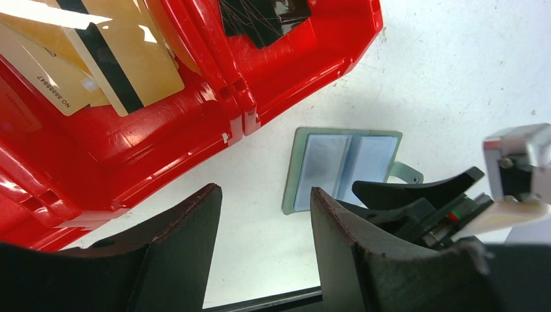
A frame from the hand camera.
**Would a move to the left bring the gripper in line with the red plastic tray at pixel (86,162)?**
yes

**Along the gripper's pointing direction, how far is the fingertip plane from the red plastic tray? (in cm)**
About 4.5 cm.

